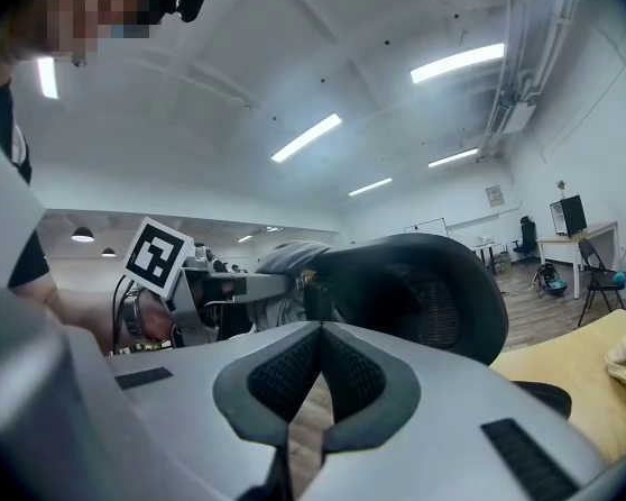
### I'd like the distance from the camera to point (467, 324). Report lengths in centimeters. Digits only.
13.4

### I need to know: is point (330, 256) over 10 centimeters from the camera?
yes

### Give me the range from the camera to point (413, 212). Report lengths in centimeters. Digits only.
444.7

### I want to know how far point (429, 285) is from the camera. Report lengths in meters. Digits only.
0.166

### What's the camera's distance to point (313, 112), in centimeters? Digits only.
240.7

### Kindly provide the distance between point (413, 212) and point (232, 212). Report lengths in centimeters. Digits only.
487.0

